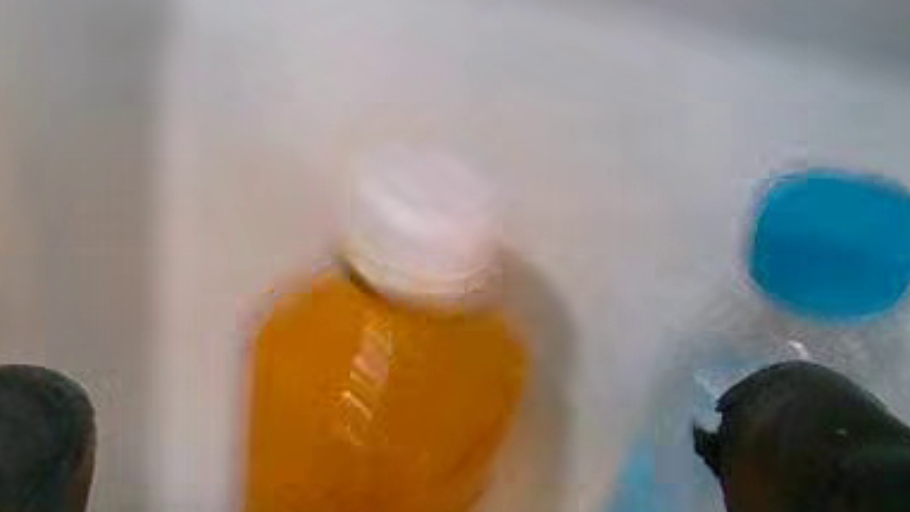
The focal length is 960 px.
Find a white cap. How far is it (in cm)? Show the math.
Position in the image: (422, 213)
Edges: (344, 223), (496, 223)
Apparent span = 496 - 344 = 152 px
Physical span: about 3.2 cm
Distance = focal length * physical span / apparent span = 960 * 3.2 / 152 = 20.2 cm
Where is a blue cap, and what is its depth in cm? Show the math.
Position in the image: (839, 236)
Edges: (825, 318), (854, 174)
Apparent span = sqrt((854 - 825)^2 + (318 - 174)^2) = 147 px
Physical span: about 2.5 cm
Distance = focal length * physical span / apparent span = 960 * 2.5 / 147 = 16.3 cm
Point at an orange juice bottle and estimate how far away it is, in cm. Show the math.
Position in the image: (389, 367)
Edges: (258, 337), (518, 399)
Apparent span = sqrt((518 - 258)^2 + (399 - 337)^2) = 267 px
Physical span: about 6.0 cm
Distance = focal length * physical span / apparent span = 960 * 6.0 / 267 = 21.6 cm
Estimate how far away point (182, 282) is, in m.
0.242
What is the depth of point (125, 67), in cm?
20.7
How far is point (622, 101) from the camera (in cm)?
19.2
